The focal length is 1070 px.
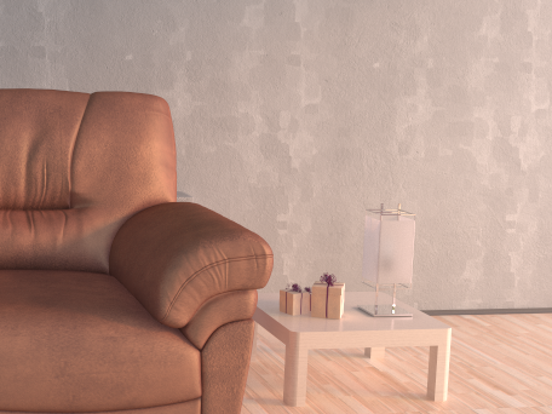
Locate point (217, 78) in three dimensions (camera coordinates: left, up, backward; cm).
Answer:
(24, 52, -433)

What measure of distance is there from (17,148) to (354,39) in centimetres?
184

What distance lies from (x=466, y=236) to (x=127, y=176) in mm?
2044

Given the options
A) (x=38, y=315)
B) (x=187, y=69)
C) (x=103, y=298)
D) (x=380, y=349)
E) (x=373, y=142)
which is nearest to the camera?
(x=38, y=315)

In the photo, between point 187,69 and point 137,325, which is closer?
point 137,325

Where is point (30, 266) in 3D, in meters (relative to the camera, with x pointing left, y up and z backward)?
(0.70, -0.17, -3.04)

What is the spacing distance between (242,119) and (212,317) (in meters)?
1.89

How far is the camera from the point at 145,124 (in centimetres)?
327

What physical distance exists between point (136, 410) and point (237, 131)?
6.50ft

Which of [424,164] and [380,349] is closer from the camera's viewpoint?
[380,349]

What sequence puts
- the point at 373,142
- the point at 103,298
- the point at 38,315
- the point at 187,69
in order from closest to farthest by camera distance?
the point at 38,315, the point at 103,298, the point at 187,69, the point at 373,142

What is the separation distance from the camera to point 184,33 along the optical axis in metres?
4.26

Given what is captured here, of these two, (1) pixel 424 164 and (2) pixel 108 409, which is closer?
(2) pixel 108 409

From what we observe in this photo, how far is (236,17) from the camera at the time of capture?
14.2 feet

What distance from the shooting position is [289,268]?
4551mm

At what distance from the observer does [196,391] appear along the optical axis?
2.61m

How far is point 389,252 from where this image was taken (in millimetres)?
3621

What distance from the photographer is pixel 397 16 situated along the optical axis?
14.9ft

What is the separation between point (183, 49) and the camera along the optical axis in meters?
4.27

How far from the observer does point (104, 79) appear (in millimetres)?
4182

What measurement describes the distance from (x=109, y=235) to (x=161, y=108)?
0.46 metres

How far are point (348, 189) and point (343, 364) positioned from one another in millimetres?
932

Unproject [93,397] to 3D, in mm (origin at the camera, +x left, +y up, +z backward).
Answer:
(431, -453, -2522)
